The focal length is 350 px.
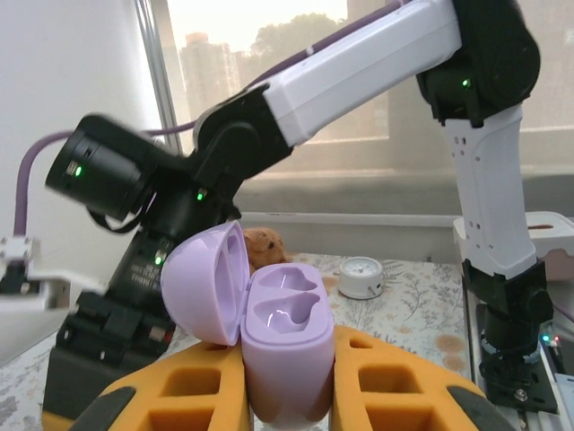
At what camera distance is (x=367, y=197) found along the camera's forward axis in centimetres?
87.7

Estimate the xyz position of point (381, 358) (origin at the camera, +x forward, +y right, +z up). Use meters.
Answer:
(0.072, 0.020, -0.029)

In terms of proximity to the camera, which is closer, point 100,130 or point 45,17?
point 100,130

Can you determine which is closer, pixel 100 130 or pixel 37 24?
pixel 100 130

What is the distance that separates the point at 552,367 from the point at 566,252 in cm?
22.9

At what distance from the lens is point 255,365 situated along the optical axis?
0.231ft

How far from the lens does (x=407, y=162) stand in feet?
2.671

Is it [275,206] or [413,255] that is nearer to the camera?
[413,255]

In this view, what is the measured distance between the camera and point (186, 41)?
90.3 cm

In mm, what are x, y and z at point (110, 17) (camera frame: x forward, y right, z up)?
(819, -404, 464)

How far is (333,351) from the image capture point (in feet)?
0.236

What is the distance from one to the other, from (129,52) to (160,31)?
9.5 centimetres

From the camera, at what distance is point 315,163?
2.970ft

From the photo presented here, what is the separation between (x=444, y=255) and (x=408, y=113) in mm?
345

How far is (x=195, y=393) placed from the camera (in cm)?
7.2

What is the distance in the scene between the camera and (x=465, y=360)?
0.480 metres

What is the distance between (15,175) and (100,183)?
0.554 m

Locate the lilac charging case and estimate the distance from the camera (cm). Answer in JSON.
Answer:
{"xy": [282, 337], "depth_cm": 6.9}
